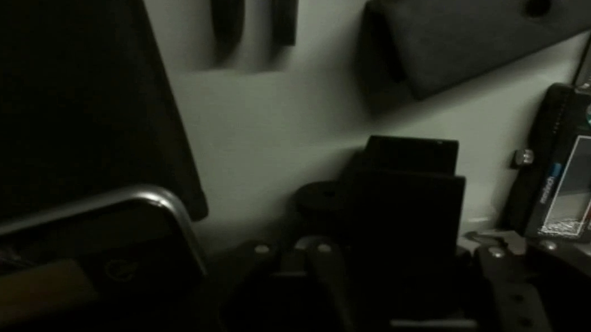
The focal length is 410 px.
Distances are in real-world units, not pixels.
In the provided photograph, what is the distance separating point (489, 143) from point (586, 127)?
0.102ft

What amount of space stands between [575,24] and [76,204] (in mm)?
167

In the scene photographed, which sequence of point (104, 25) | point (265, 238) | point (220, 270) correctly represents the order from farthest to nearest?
point (265, 238), point (104, 25), point (220, 270)

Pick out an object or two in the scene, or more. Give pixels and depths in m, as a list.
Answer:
- squared black block (407, 211): 0.126 m
- matte black block (470, 37): 0.116 m

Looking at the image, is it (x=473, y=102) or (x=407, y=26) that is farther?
(x=473, y=102)

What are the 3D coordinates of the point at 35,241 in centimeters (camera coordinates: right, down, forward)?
(-9.5, 2.8, 14.9)

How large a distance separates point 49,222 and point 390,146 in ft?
0.406

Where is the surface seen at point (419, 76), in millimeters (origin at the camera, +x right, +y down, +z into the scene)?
(36, -26, 121)

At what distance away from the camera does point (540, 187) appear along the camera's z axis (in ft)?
0.507

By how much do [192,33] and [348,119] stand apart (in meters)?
0.066

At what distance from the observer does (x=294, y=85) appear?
0.156m

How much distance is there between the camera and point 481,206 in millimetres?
171

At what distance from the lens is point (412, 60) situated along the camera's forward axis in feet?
0.391

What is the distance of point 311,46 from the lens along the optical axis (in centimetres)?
15.1

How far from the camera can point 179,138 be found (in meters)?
0.153

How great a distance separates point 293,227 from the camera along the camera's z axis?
17.9 centimetres

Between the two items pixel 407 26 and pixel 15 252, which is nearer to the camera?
pixel 407 26

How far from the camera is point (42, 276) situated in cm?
15.4
